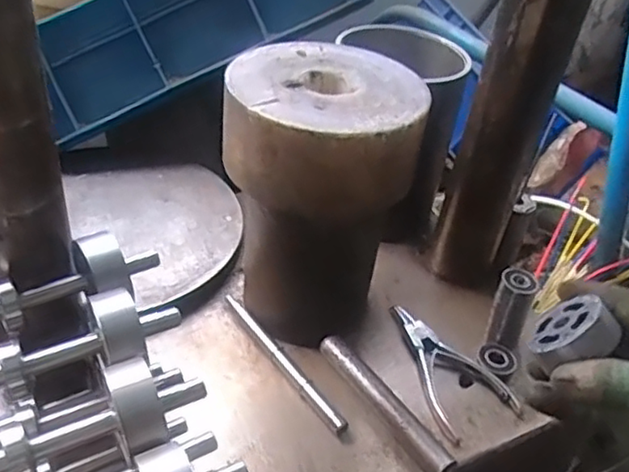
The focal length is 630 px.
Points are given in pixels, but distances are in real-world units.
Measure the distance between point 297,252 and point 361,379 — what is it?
4.49 inches

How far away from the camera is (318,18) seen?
718 mm

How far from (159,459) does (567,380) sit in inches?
8.72

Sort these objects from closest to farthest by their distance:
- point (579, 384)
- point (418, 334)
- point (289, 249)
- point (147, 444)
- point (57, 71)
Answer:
point (147, 444) → point (579, 384) → point (289, 249) → point (418, 334) → point (57, 71)

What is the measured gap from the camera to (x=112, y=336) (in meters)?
0.339

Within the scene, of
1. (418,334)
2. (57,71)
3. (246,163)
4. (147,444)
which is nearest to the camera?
(147,444)

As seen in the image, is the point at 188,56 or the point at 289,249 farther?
the point at 188,56

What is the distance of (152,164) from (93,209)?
9.6 cm

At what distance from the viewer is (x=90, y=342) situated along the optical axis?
355 millimetres

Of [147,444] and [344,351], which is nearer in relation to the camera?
[147,444]

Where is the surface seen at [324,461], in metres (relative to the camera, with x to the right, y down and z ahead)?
(0.007, 0.164, 0.461)

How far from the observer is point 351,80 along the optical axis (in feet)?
1.535

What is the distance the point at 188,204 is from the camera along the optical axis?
2.147ft

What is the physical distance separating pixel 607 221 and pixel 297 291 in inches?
14.72

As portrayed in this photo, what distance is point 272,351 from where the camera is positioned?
1.709 ft

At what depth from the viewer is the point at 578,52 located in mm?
1531

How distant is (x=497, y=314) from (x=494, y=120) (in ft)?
0.544

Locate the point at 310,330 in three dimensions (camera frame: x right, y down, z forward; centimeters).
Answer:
(-0.4, 8.0, 53.9)

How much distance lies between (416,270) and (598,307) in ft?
0.912

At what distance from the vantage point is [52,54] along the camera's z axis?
2.088 feet

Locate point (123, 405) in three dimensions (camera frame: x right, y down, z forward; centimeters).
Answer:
(-9.2, 8.1, 30.4)

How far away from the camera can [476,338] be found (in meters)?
0.571

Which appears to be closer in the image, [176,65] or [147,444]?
[147,444]
